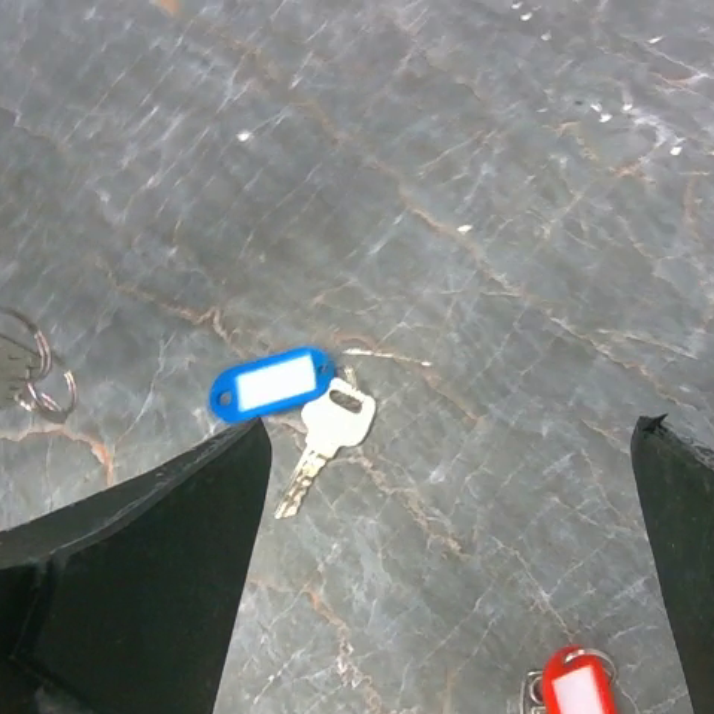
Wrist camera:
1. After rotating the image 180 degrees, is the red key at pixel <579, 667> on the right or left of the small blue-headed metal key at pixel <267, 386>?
left
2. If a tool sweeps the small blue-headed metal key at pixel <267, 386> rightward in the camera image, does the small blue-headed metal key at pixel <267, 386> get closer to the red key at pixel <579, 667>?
yes
